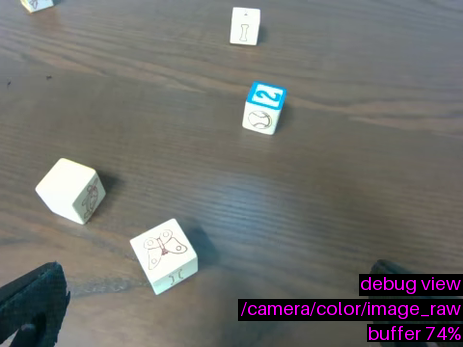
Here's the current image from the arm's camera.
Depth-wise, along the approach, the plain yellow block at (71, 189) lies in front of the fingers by one hundred six millimetres.
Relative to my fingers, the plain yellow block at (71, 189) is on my left.
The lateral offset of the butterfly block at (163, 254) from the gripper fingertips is twenty-nine millimetres left.
